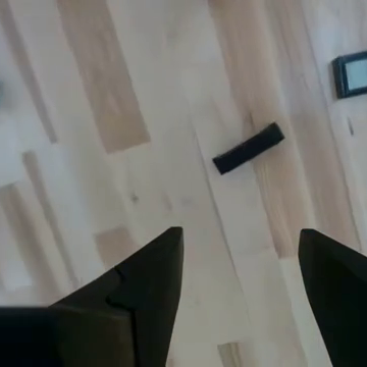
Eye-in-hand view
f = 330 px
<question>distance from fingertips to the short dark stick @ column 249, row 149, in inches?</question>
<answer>7.0</answer>
